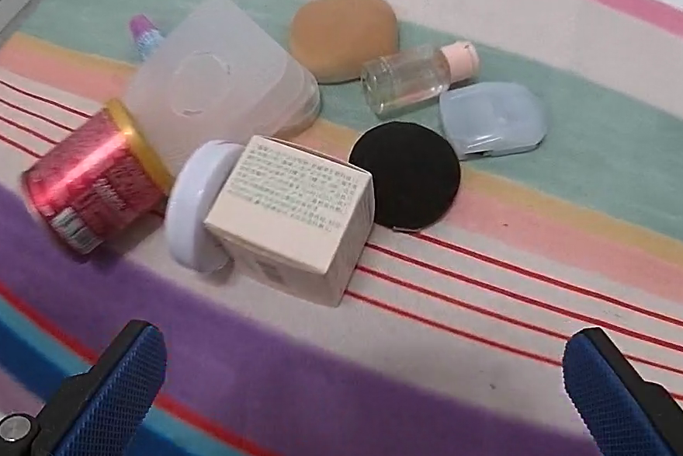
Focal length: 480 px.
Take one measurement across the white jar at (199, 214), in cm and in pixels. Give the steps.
Physical size: about 5.1 cm
Endpoints: (193, 270), (208, 142)
Apparent size = sqrt((208 - 193)^2 + (270 - 142)^2) = 129 px
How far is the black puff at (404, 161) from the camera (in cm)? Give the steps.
Physical size: about 5.6 cm
Endpoints: (387, 122), (432, 225)
Apparent size = sqrt((432 - 387)^2 + (225 - 122)^2) = 112 px
Distance = focal length * physical size / apparent size = 480 * 5.6 / 112 = 24.0 cm
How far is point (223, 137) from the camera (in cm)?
20.3
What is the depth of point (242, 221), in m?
0.170
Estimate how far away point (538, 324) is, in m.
0.199
